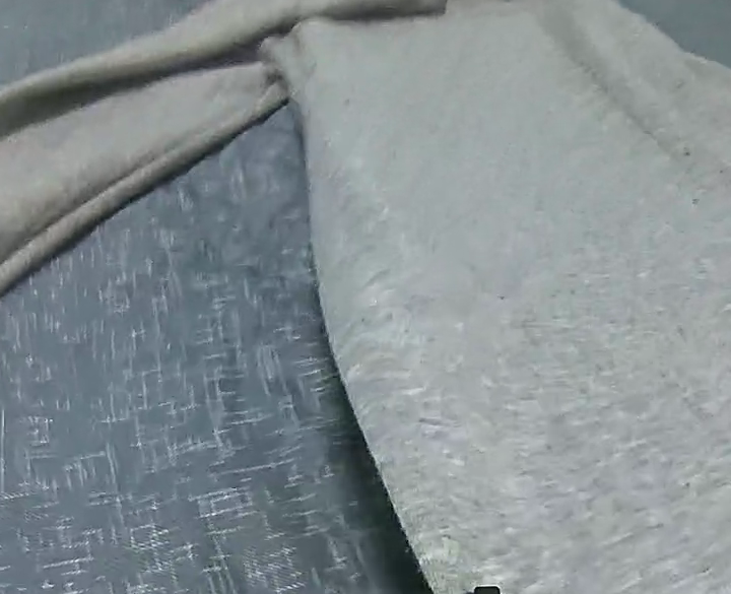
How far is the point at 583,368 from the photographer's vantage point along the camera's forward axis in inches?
8.45

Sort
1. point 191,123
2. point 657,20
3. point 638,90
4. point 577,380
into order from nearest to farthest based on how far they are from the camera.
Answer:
point 577,380
point 191,123
point 638,90
point 657,20

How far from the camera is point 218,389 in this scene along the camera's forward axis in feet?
0.89

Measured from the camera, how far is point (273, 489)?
9.62 inches

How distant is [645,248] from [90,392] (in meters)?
0.27

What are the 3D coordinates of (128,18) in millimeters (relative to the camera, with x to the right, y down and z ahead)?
(-193, -232, 446)

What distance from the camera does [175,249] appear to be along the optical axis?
31.7 centimetres

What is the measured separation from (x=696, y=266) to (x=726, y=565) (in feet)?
0.59

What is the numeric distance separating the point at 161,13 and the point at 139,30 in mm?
30

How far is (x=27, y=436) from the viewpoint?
0.24 m

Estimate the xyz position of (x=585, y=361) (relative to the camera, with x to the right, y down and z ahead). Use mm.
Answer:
(80, 22, 219)

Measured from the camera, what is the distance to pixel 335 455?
257mm

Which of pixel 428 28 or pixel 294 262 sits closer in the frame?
pixel 294 262

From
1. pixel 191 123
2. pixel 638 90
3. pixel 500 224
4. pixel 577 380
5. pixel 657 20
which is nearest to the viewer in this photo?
pixel 577 380

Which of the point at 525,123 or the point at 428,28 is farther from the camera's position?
the point at 428,28

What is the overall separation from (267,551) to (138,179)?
0.21 m

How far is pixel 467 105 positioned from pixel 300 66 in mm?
111

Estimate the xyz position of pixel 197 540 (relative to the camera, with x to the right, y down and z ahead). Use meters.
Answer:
(-0.069, 0.092, 0.227)

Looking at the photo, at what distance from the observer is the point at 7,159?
0.34 metres

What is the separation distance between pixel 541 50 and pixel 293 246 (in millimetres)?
277

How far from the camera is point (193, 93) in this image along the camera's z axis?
1.238ft

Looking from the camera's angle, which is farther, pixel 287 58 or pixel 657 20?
pixel 657 20

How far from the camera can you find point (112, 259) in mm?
307
